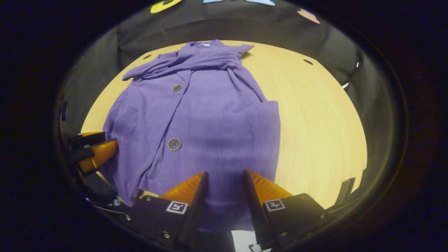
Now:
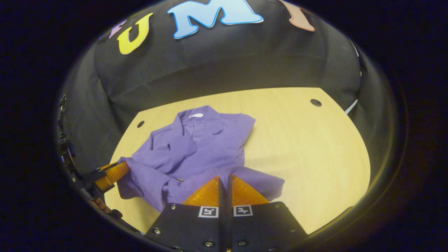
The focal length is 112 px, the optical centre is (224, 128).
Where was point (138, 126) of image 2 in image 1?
[143, 58]
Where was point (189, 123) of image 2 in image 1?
[196, 51]
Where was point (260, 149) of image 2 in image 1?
[255, 66]
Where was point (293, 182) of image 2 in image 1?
[284, 88]
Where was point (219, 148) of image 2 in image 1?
[223, 53]
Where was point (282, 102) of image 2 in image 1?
[279, 54]
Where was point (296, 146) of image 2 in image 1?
[286, 72]
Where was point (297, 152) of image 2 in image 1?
[287, 74]
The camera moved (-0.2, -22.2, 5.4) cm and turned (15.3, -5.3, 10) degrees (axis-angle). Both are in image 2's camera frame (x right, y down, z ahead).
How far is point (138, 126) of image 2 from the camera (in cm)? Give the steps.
Match in image 1: (143, 58)
Lens distortion: too large to triangulate
Depth ≈ 49.5 cm
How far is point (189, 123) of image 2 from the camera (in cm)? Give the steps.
Match in image 1: (196, 51)
Lens distortion: too large to triangulate
Depth ≈ 41.5 cm
